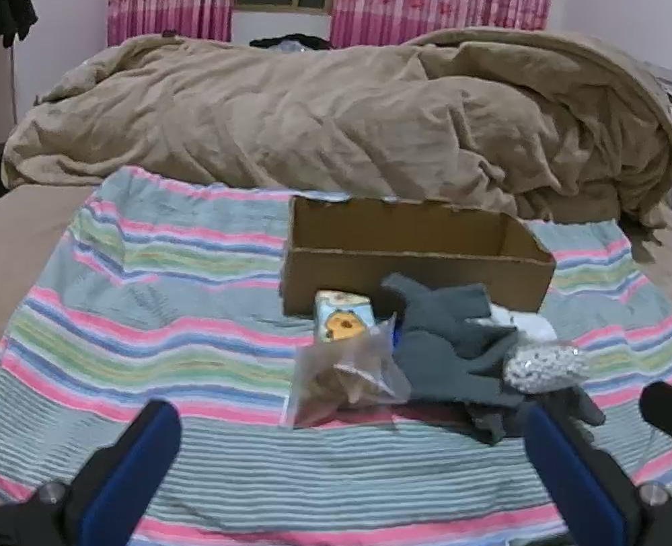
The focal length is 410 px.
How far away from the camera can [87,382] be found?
0.29 metres

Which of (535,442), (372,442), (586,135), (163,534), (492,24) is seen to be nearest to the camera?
(535,442)

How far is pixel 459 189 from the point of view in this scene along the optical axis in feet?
1.86

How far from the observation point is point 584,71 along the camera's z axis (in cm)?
50.2

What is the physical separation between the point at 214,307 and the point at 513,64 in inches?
22.86

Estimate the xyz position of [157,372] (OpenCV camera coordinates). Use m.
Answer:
(-0.142, 0.078, 0.300)

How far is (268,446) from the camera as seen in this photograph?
0.25m

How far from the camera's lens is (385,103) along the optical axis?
0.58m

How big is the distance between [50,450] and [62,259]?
0.692 feet

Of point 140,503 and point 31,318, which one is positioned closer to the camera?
point 140,503

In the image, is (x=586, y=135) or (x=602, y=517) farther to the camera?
(x=586, y=135)

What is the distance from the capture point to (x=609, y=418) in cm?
29.7

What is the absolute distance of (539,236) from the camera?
55.6 cm

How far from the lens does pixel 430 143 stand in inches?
22.10

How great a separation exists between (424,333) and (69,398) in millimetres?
284

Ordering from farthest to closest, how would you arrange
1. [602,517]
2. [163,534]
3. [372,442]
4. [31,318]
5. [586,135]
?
[586,135]
[31,318]
[372,442]
[163,534]
[602,517]

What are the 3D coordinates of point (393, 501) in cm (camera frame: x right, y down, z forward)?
(3.5, 14.2, 22.6)

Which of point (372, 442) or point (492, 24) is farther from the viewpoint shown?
point (492, 24)

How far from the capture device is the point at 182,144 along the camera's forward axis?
579 millimetres

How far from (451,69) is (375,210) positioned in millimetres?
395

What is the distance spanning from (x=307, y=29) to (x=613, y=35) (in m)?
2.05

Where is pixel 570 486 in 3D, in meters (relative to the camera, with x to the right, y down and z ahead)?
(0.055, 0.050, 0.076)

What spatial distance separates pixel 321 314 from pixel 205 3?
9.161ft
